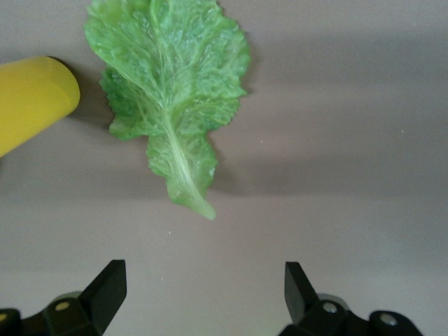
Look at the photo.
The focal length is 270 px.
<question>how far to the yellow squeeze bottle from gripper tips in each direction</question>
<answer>Approximately 11.3 cm left, 11.0 cm up and 2.8 cm forward.</answer>
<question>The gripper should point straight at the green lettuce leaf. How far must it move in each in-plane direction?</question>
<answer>Approximately 2.3 cm left and 13.6 cm up.</answer>
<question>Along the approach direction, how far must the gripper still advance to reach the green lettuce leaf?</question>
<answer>Around 4.3 cm to go.</answer>
